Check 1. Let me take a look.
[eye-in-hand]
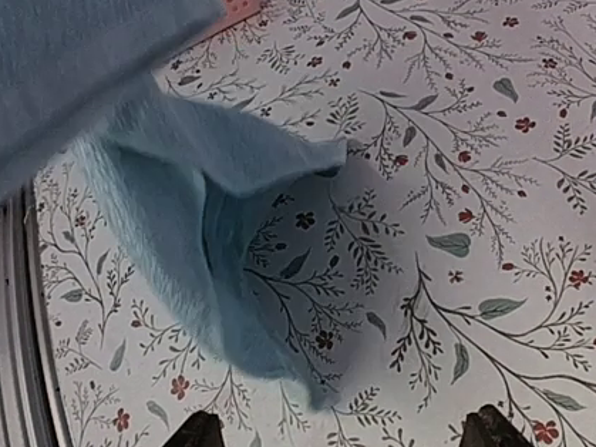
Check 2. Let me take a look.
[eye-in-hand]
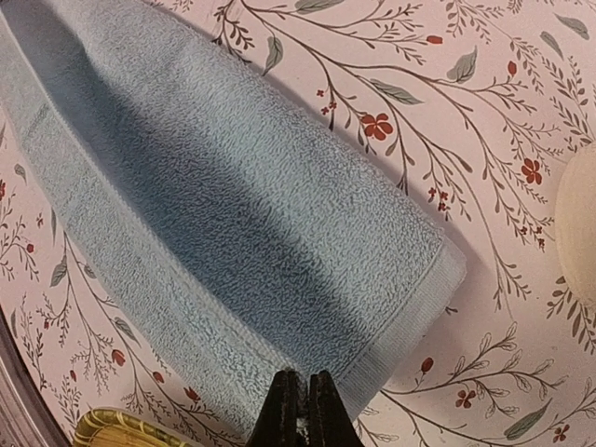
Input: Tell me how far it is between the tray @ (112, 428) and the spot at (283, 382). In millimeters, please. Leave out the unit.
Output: 136
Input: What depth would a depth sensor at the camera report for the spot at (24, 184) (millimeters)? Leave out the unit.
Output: 193
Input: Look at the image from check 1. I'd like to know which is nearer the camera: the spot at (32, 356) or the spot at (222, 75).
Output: spot at (32, 356)
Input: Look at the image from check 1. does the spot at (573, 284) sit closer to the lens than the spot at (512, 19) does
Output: yes
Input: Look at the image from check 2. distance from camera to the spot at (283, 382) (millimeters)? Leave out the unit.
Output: 84
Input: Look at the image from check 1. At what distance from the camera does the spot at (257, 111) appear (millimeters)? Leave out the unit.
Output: 489
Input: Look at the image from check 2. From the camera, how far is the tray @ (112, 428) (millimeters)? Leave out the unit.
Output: 134
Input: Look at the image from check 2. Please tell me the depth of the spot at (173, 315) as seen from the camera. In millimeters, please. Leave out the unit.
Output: 157
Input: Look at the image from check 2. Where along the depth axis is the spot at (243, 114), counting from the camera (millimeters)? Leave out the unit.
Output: 161
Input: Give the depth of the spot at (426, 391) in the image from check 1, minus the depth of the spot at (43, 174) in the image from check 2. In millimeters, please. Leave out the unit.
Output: 108
